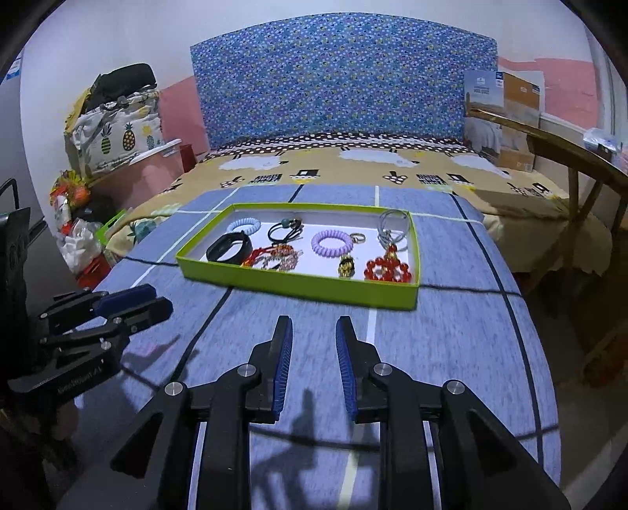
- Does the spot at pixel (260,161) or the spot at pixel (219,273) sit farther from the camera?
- the spot at pixel (260,161)
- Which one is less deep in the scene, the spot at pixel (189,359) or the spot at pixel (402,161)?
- the spot at pixel (189,359)
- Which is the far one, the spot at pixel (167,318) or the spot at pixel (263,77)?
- the spot at pixel (263,77)
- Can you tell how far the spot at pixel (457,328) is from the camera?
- 18.9 cm
